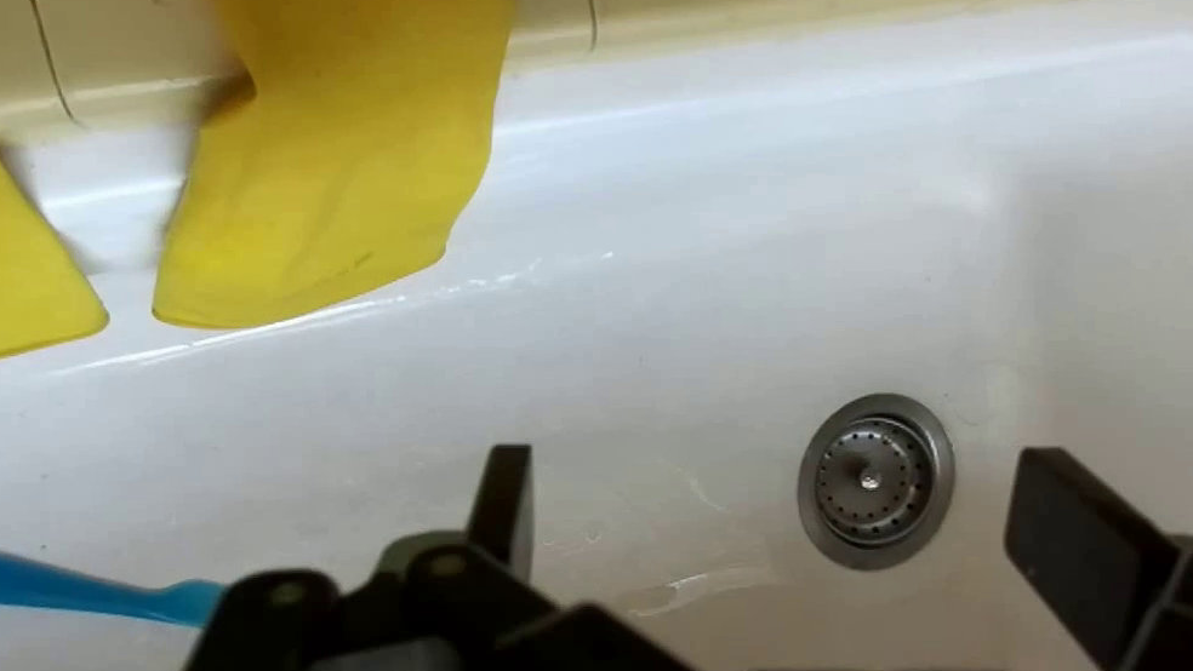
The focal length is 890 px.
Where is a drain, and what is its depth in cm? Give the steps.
Position in the image: (875, 477)
Endpoints: (851, 566), (900, 395)
Size in pixels = √((900 - 851)² + (566 - 395)²) = 178 px
True size ≈ 11.2 cm
Depth = focal length · true size / size in pixels = 890 · 11.2 / 178 = 56.0 cm
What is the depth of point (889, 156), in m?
0.500
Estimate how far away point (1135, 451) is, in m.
0.516
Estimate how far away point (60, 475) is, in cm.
41.7
